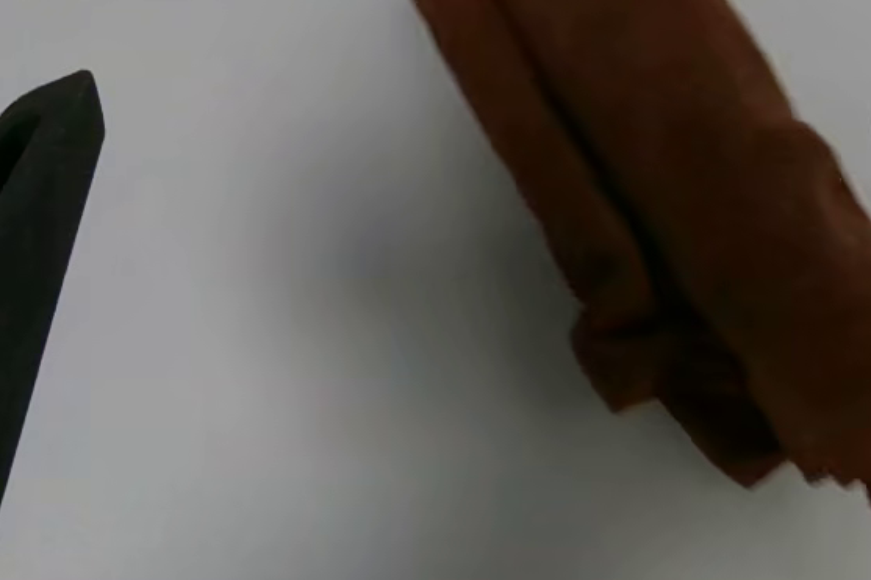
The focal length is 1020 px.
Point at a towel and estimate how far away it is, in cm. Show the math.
Position in the image: (695, 182)
Edge pixels: (572, 292), (811, 128)
Size in the image = √((811 − 572)² + (292 − 128)²) = 290 px
True size ≈ 7.9 cm
Distance = focal length × true size ÷ size in the image = 1020 × 7.9 ÷ 290 = 27.8 cm
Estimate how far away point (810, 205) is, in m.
0.27
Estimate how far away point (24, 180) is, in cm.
10.4
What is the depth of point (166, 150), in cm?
31.0
